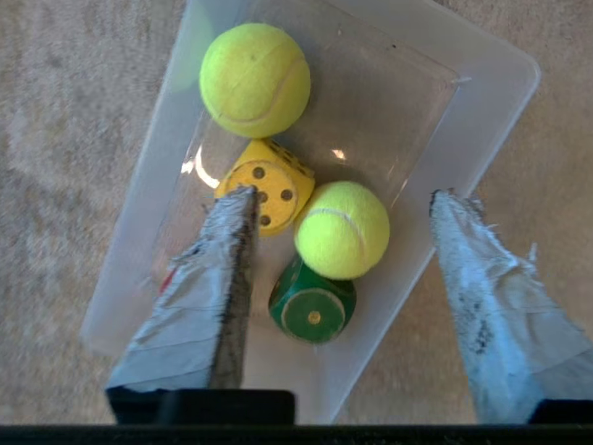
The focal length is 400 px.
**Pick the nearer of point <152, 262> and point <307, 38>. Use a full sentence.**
Between point <152, 262> and point <307, 38>, the one closer to the camera is point <307, 38>.

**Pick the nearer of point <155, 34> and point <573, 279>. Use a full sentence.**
Between point <155, 34> and point <573, 279>, the one closer to the camera is point <155, 34>.

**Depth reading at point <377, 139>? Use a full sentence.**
Judging by eye, point <377, 139> is 29.4 centimeters from the camera.

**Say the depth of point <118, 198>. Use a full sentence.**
Seen from the camera, point <118, 198> lies at a depth of 31.1 centimeters.

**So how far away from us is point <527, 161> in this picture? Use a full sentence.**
Looking through the camera, point <527, 161> is about 30.0 centimeters away.

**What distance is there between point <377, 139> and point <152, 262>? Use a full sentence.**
Between point <377, 139> and point <152, 262>, the distance is 20.2 centimeters.

